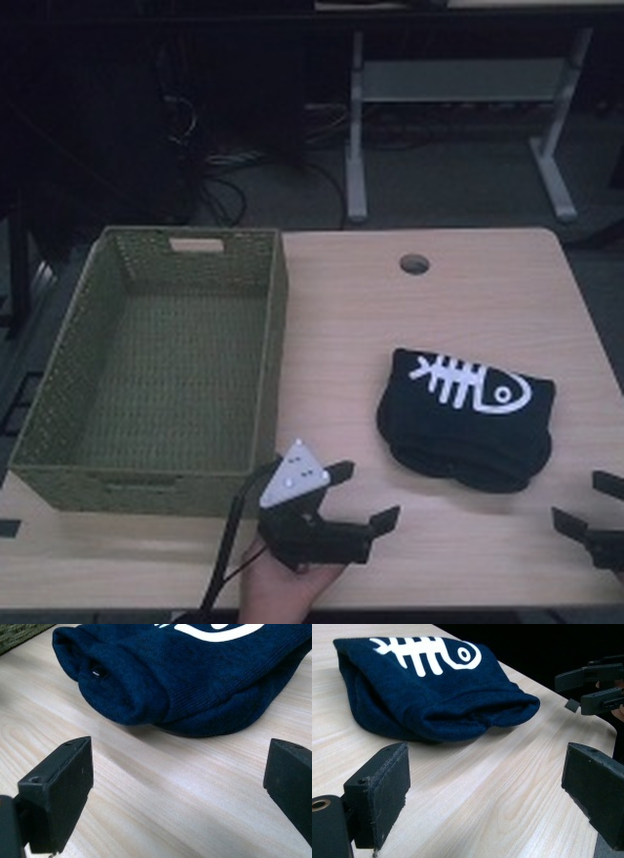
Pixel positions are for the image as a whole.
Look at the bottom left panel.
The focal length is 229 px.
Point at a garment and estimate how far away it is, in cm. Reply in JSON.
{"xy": [196, 669], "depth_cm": 16.3}
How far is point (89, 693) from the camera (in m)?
0.172
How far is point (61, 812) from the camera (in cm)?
6.8
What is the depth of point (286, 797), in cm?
8.3
